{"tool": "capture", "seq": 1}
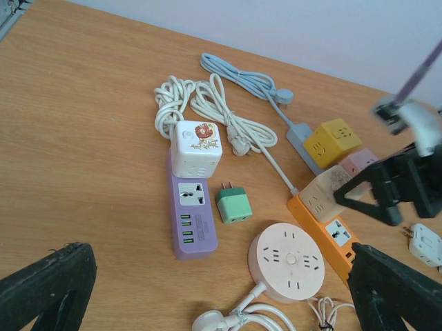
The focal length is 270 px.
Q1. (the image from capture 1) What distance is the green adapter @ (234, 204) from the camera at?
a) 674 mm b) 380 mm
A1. b)

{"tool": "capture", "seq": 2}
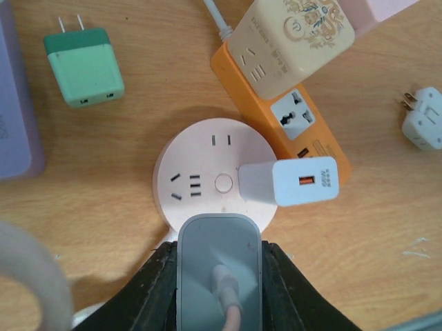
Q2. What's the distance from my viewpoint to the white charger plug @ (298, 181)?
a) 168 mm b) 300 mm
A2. a)

